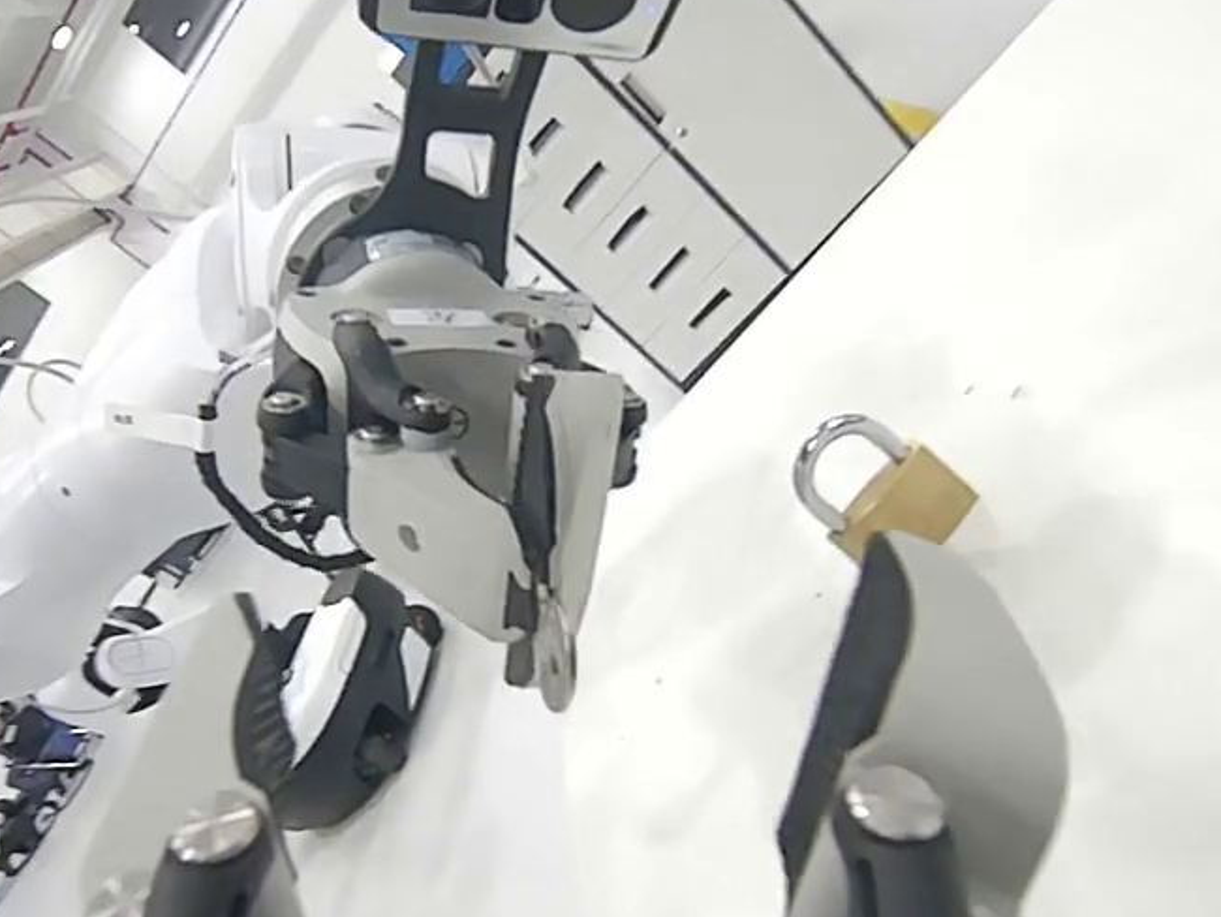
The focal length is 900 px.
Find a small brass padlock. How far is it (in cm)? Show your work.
Location: (915, 493)
Endpoints: (835, 541), (914, 443)
Size in pixels = sqrt((914 - 835)^2 + (541 - 443)^2) = 126 px
Real size: about 4.1 cm
Depth = focal length * real size / size in pixels = 900 * 4.1 / 126 = 29.3 cm
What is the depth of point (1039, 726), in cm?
8.3
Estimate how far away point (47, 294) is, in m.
5.544
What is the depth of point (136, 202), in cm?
560.1
